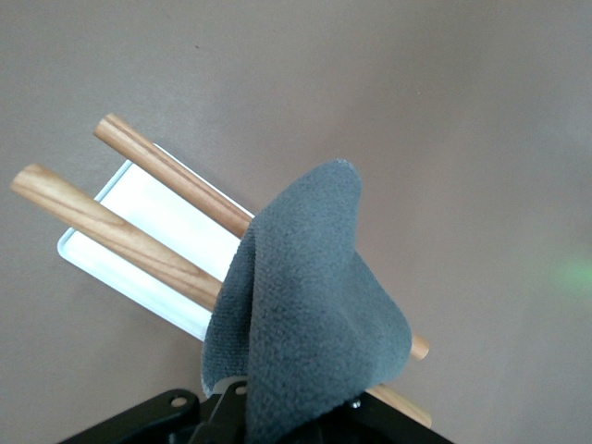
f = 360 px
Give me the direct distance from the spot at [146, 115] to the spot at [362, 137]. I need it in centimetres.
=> Roughly 19.5 centimeters
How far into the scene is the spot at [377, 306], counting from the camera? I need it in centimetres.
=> Roughly 15.8 centimeters
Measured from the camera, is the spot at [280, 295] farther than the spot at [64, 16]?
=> No
